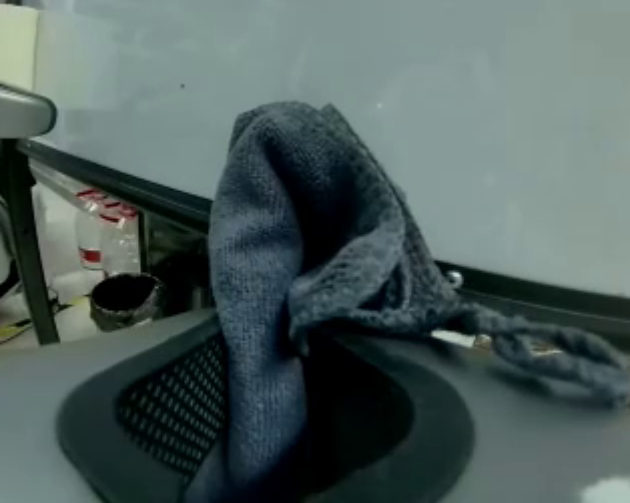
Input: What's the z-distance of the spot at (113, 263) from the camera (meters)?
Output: It's roughly 0.972 m from the lens.
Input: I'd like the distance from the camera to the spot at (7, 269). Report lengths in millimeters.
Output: I'd estimate 600 mm.
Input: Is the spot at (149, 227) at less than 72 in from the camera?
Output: Yep.
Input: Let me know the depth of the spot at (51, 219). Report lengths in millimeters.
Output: The depth is 1108 mm.
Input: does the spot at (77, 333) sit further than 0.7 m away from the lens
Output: Yep.
